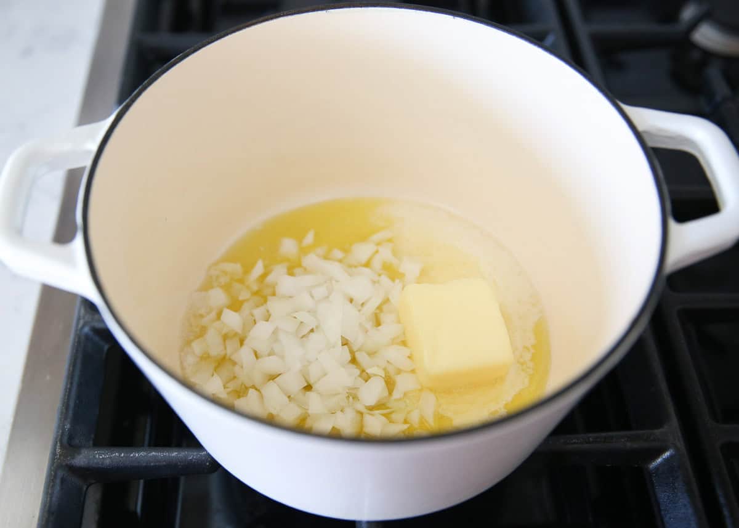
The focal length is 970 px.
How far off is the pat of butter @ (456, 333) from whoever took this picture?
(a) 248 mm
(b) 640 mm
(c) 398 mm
(c)
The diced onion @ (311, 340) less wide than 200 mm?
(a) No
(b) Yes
(b)
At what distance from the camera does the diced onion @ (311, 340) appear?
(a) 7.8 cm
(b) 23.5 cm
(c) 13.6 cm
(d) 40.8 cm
(d)
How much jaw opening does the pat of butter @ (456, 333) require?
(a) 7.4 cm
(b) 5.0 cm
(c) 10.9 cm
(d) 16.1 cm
(b)
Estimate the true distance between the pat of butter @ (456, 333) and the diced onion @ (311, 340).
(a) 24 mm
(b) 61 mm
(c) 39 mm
(b)
